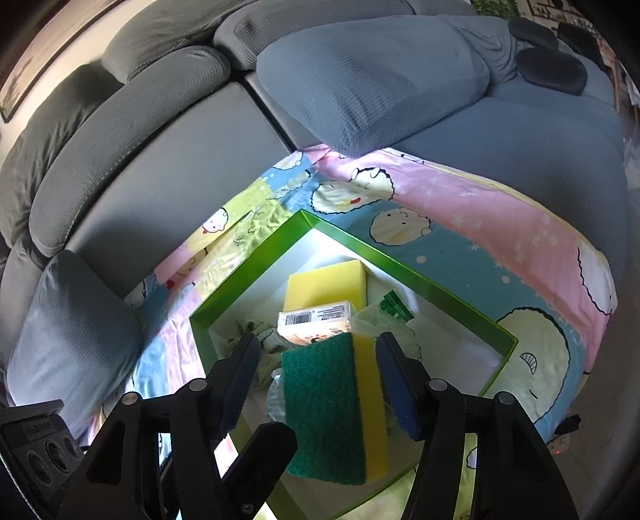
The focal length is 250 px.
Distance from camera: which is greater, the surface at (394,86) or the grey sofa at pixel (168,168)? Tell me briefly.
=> It's the grey sofa at pixel (168,168).
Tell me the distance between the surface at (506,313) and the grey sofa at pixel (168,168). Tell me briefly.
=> I'd say 68.3cm.
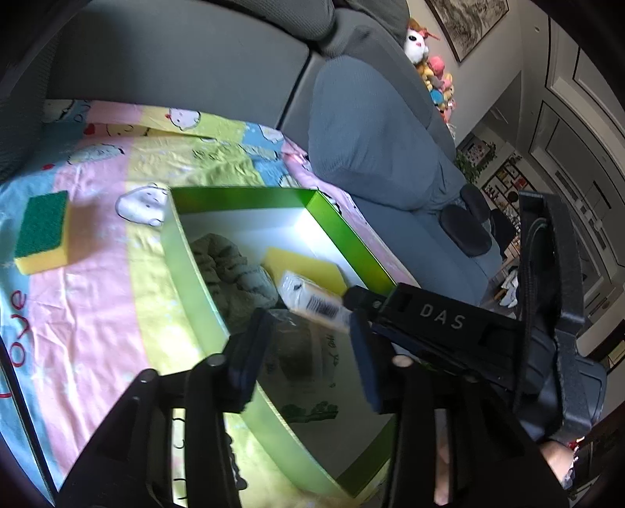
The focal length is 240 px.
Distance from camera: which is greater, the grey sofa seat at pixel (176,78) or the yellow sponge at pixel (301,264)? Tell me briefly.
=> It's the grey sofa seat.
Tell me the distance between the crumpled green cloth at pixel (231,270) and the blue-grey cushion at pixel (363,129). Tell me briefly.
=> I'd say 45.2cm.
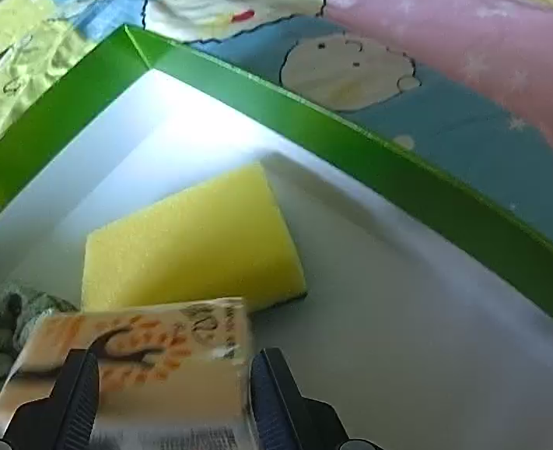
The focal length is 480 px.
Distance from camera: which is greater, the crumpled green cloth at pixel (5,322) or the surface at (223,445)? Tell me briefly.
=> It's the crumpled green cloth at pixel (5,322).
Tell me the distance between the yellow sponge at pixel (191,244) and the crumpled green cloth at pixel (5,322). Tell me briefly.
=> I'd say 10.6cm.
